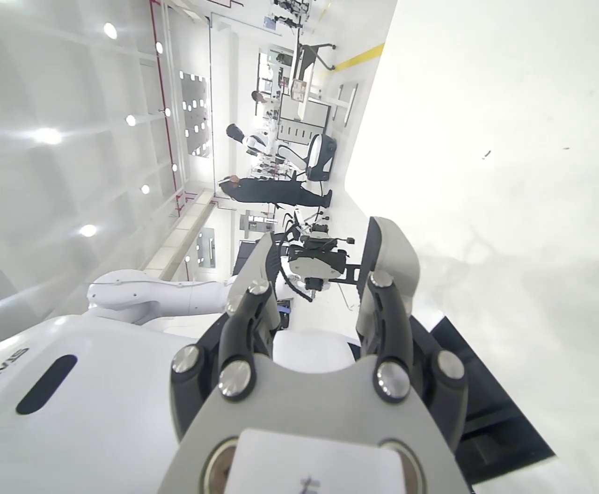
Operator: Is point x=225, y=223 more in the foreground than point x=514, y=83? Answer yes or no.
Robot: no
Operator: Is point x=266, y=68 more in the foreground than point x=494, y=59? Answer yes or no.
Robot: no
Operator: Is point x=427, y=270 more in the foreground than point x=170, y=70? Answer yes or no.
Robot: yes
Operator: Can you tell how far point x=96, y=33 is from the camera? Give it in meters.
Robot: Around 4.2 meters.
